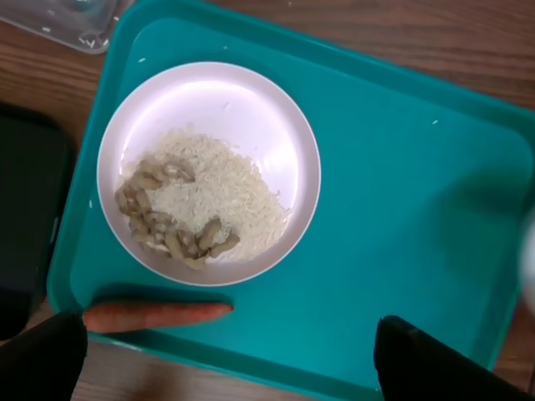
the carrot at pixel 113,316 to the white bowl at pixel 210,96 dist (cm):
20
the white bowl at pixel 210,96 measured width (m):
0.19
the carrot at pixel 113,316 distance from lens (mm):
299
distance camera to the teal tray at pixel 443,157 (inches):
13
